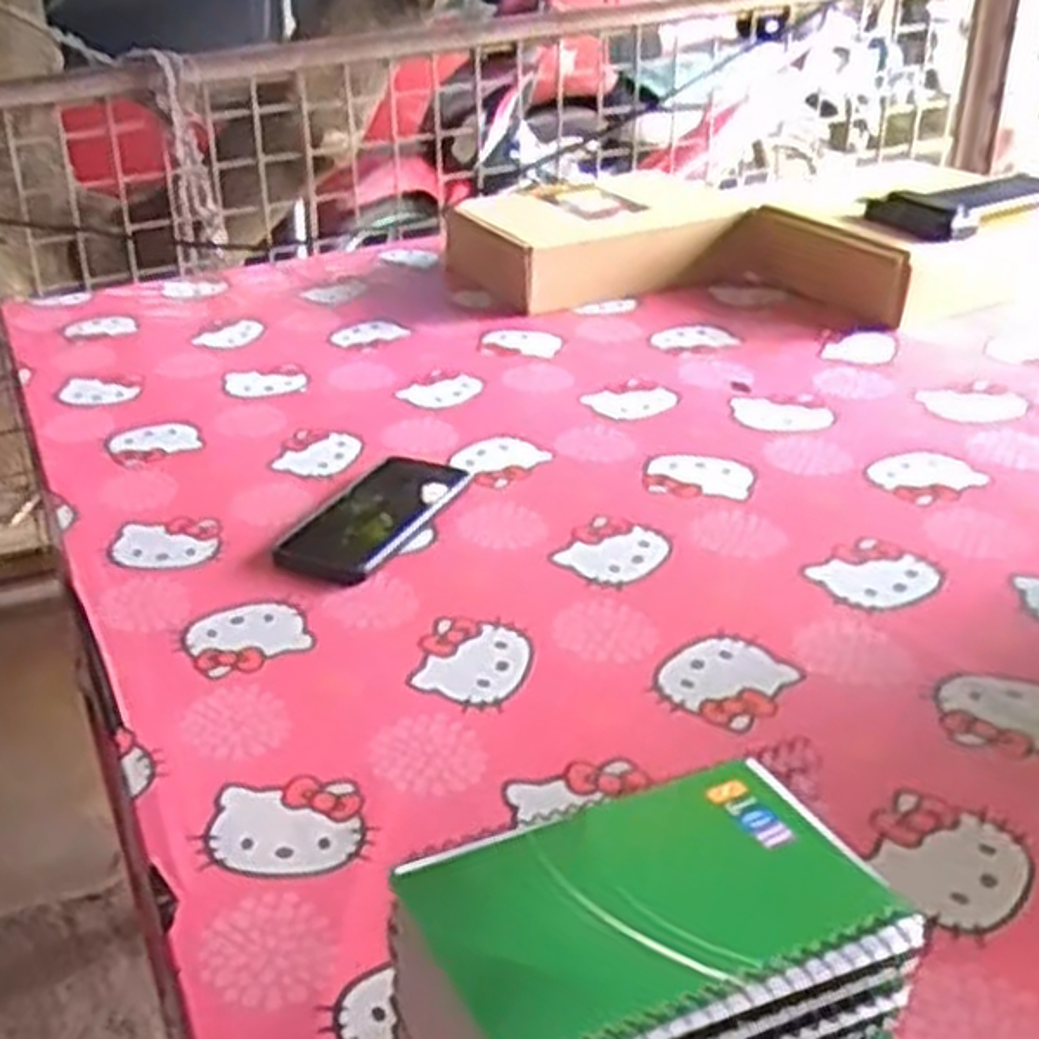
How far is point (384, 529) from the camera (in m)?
0.92
